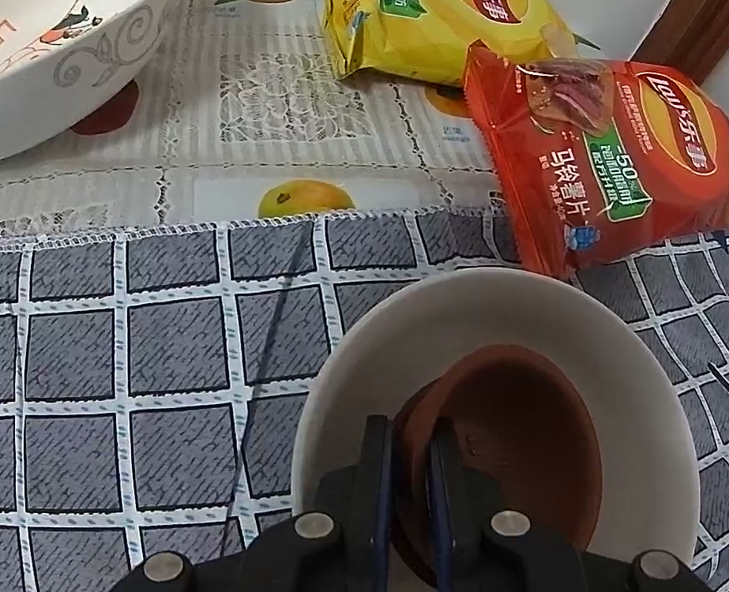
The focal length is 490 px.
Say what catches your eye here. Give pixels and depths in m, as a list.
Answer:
- pale fruit-print cloth [226,139]: 0.222 m

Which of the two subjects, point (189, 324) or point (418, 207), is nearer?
point (189, 324)

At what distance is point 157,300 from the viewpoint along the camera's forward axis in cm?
17.0

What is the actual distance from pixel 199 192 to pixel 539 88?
0.506ft

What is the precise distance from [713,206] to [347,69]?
0.211 meters

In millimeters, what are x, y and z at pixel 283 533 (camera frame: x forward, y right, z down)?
(75, -14, 40)

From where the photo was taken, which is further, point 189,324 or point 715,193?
point 715,193

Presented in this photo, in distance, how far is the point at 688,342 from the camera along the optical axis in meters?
0.217

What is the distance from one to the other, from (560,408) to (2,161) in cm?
26.2

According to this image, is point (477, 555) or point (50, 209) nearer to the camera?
point (477, 555)

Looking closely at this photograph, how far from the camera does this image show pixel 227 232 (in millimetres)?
184

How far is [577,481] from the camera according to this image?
0.128m

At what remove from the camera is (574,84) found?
0.623 ft

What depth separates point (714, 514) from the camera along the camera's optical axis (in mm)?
157

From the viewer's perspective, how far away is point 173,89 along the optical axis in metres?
0.231

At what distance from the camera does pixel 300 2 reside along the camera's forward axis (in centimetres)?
29.5

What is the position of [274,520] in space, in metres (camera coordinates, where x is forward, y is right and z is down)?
(0.145, -0.031, 0.073)

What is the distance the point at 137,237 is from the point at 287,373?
3.17 inches
